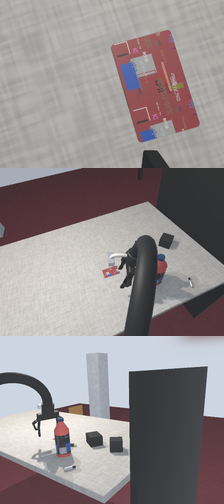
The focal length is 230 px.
From where the picture was taken, the card at [154, 85] is about 21.0cm away.
The camera sees the surface at [82, 3] at a depth of 20.3cm.
Measured from the camera, the surface at [135, 70] is 20.8cm away.
The camera's distance to the surface at [195, 36] comes out to 22.4cm.
The photo places the surface at [112, 53] at a depth of 20.5cm.
